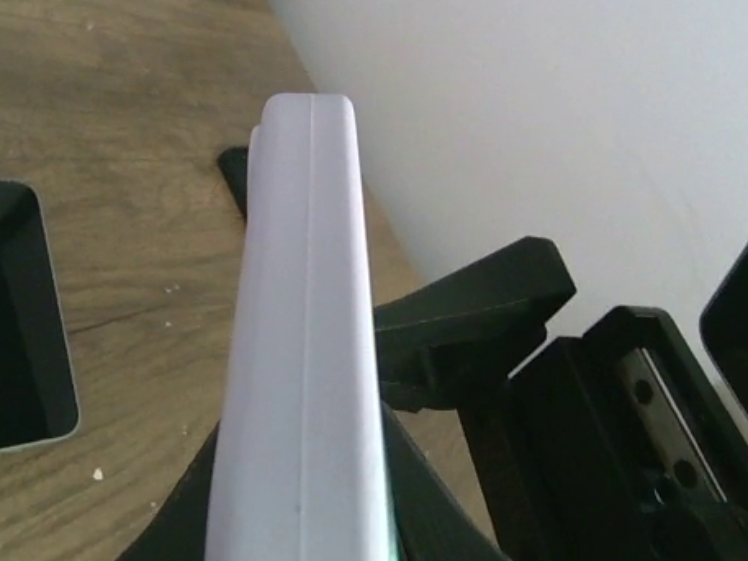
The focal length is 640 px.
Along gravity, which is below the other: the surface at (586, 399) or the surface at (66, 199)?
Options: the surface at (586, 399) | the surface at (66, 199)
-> the surface at (66, 199)
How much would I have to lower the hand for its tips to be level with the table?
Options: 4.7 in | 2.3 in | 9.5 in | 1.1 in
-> 9.5 in
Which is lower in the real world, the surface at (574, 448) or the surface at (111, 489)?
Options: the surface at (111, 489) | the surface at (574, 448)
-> the surface at (111, 489)
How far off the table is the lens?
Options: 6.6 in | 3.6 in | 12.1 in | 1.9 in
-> 12.1 in
